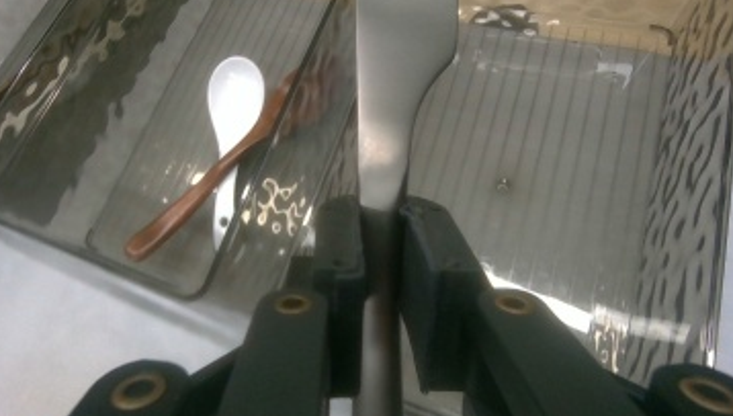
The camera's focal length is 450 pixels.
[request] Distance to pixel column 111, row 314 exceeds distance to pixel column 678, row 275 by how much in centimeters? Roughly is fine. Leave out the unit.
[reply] 9
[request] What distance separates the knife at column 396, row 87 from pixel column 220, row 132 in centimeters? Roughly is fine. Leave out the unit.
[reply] 24
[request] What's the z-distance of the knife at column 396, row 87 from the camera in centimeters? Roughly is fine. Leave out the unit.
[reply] 8
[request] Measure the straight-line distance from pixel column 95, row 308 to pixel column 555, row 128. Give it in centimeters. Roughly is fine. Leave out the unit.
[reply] 31
